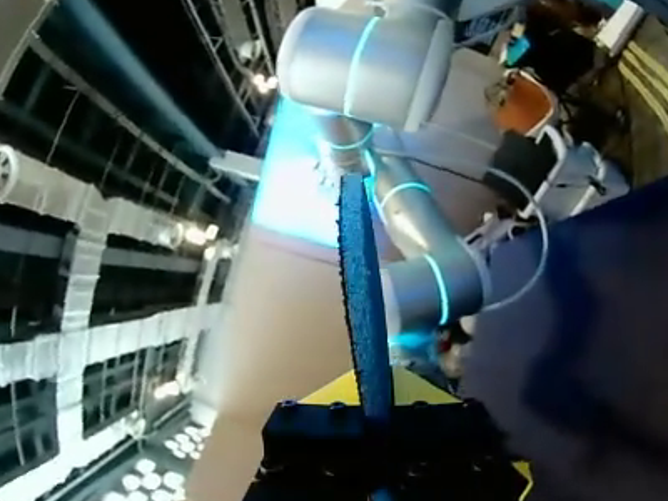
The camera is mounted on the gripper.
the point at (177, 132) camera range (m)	6.98
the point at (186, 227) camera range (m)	8.22
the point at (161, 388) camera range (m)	8.18
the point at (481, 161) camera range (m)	1.96
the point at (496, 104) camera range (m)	1.63
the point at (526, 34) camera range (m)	1.71
